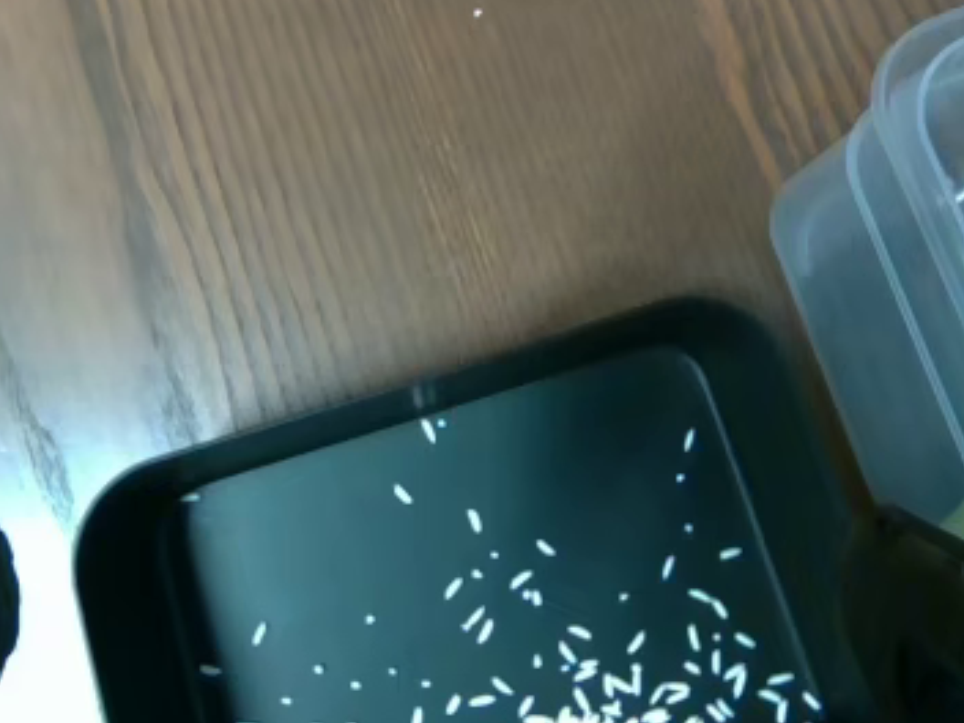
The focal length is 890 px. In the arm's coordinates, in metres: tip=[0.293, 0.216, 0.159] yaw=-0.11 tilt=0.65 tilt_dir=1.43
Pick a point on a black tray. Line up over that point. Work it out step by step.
Black tray: pixel (258, 532)
Where the gripper would land: (401, 475)
Error right in the image ~ -0.041 m
Error up in the image ~ -0.017 m
Image right, in the arm's axes = (cos(yaw), sin(yaw)) = (cos(-0.11), sin(-0.11)) = (0.994, -0.110)
Image up, in the arm's axes = (-sin(yaw), cos(yaw)) = (0.110, 0.994)
Move = error right * image right + error up * image up = -0.041 * (0.994, -0.110) + (-0.017) * (0.110, 0.994) = (-0.043, -0.012) m
New position = tip + move = (0.293, 0.216) + (-0.043, -0.012) = (0.250, 0.204) m
Length of the move = sqrt((-0.043)**2 + (-0.012)**2) = 0.045 m
Lined up to begin with (within 0.02 m)? 0.045 >= 0.02, so no
